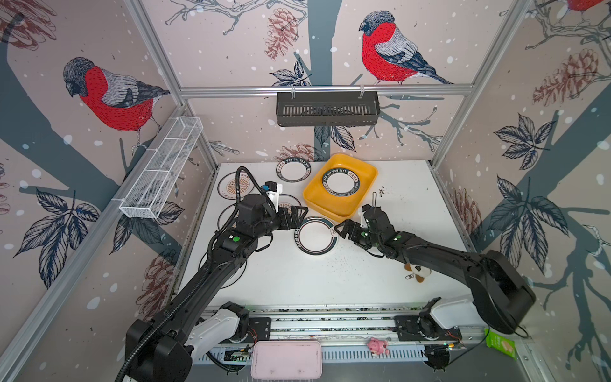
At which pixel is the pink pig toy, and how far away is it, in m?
(376, 347), 0.688 m
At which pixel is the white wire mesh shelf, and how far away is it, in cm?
(158, 167), 78.3 cm
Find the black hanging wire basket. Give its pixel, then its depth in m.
(361, 109), 0.952 m
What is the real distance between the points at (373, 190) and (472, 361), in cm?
67.9
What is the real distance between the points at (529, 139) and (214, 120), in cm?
118.6
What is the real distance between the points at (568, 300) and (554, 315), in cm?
8.4
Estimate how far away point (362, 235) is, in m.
0.759
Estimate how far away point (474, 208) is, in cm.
96.5
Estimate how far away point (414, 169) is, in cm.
119.8
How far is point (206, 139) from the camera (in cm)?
113.7
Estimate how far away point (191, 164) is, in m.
1.074
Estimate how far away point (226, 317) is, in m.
0.611
